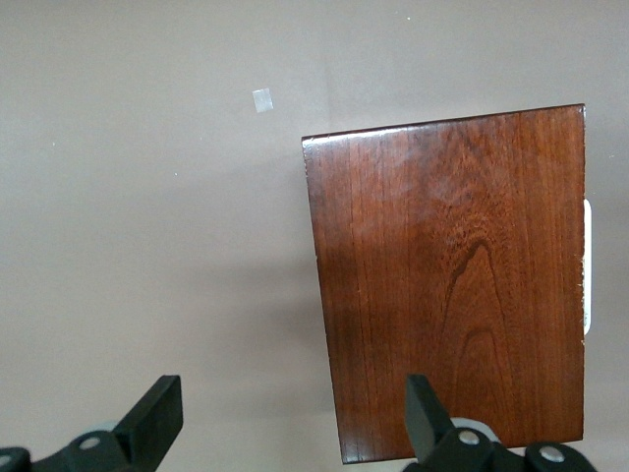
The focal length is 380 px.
The depth of point (351, 330) is 37.9 cm.
From the lens, point (165, 175) is about 56.0 cm away.
Straight-line distance, point (269, 318) to point (273, 34): 41.2 cm.
